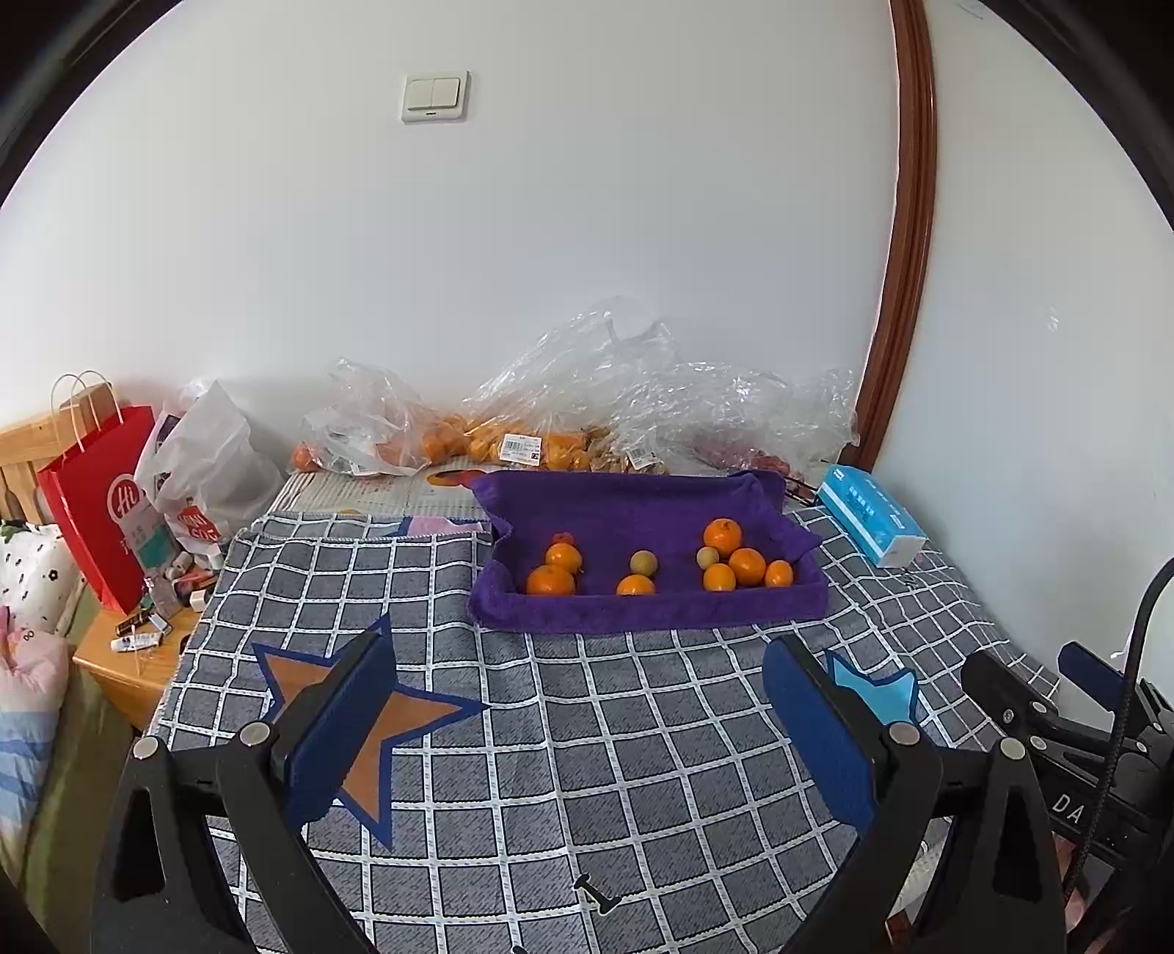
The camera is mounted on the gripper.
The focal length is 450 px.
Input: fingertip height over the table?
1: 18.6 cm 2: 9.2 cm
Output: 1
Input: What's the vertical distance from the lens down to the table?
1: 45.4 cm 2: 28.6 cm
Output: 2
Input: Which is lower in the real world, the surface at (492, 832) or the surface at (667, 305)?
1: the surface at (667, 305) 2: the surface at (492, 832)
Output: 2
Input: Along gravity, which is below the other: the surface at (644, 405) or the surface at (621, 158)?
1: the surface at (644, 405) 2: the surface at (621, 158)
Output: 1
